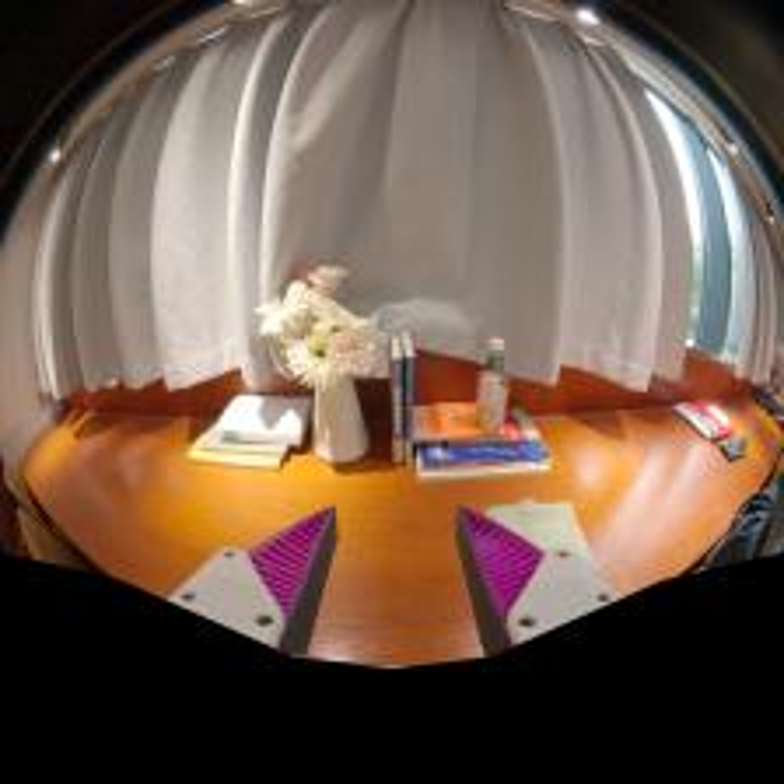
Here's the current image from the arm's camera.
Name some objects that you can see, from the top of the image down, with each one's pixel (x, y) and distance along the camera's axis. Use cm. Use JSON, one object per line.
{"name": "clear plastic bottle", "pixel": [491, 390], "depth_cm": 60.5}
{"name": "white book", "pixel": [250, 418], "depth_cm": 69.1}
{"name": "orange book", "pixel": [456, 421], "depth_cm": 69.3}
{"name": "white flower vase", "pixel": [337, 428], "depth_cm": 62.9}
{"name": "blue book", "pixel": [463, 453], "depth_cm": 62.9}
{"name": "yellow book", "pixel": [257, 460], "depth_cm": 63.7}

